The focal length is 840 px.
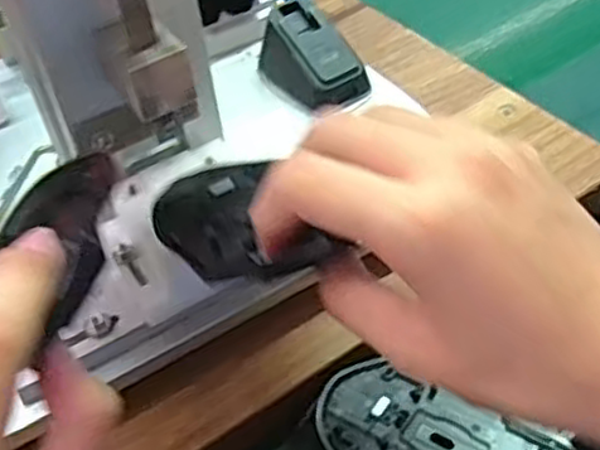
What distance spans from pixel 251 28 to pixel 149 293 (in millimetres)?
219

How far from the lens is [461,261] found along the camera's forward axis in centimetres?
24.2

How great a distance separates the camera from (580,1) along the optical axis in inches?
24.70

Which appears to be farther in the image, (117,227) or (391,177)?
(117,227)

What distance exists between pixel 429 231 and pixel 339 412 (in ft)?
0.49

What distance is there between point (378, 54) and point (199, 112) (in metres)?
0.19

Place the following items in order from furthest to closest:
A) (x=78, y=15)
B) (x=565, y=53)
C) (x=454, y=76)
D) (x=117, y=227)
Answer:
(x=565, y=53) > (x=454, y=76) > (x=117, y=227) > (x=78, y=15)

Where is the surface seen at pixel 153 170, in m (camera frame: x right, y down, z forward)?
(-0.067, -0.025, 0.385)

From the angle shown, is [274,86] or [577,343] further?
[274,86]

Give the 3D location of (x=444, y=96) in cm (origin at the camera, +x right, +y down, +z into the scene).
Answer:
(8.9, -7.9, 51.4)

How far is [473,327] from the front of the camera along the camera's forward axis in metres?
0.25

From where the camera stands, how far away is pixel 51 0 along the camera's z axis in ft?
1.06

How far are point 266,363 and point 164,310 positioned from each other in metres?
0.05

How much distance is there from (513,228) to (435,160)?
3.1 centimetres

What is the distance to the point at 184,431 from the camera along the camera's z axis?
0.37 metres

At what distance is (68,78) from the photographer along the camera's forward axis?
1.136ft

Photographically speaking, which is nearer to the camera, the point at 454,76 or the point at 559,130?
the point at 559,130

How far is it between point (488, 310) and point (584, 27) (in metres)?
0.42

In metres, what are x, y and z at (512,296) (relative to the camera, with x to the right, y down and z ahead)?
(0.061, 0.021, 0.242)

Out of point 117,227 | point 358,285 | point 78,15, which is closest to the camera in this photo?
point 358,285

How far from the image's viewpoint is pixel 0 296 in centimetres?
22.6

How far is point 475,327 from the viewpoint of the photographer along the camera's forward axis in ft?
0.81

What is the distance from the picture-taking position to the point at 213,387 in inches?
15.11
